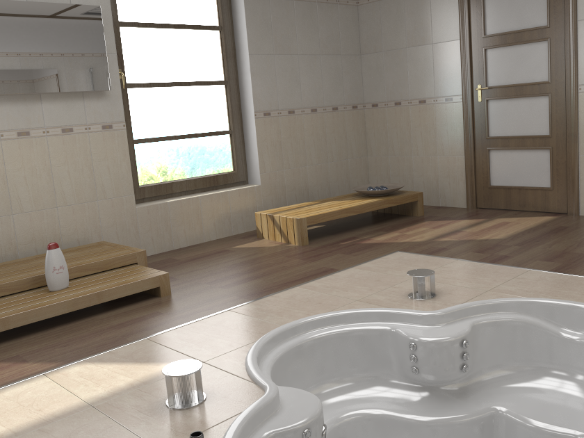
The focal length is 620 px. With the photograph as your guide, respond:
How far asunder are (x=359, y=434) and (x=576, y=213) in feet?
10.3

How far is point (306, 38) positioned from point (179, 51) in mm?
1350

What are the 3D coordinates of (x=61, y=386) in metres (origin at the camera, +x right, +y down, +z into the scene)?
(-0.95, 0.69, 2.60)

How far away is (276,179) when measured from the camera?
19.0ft

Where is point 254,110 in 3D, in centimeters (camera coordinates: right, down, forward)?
(-34, -98, 557)

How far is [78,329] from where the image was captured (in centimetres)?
330

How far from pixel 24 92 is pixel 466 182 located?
12.6 feet

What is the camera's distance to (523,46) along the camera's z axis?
5182 mm

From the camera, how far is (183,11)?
5.23 metres

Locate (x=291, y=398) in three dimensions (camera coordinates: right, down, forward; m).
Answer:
(0.00, 0.69, 2.39)

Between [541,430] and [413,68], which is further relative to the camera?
[413,68]

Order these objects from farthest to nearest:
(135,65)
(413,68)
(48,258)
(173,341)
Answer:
1. (413,68)
2. (135,65)
3. (48,258)
4. (173,341)

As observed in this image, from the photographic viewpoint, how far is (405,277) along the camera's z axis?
3.72m

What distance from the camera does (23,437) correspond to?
2.18 metres

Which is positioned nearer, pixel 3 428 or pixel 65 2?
pixel 3 428

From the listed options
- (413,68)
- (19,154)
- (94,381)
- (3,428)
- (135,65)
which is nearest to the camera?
(3,428)

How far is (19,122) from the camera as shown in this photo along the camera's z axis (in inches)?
167

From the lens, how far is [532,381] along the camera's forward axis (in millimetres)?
3017

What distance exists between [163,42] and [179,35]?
18 centimetres

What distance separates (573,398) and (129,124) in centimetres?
370

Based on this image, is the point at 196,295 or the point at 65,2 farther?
the point at 65,2

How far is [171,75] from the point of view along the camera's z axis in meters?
5.19

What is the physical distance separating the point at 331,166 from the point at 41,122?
9.56 ft
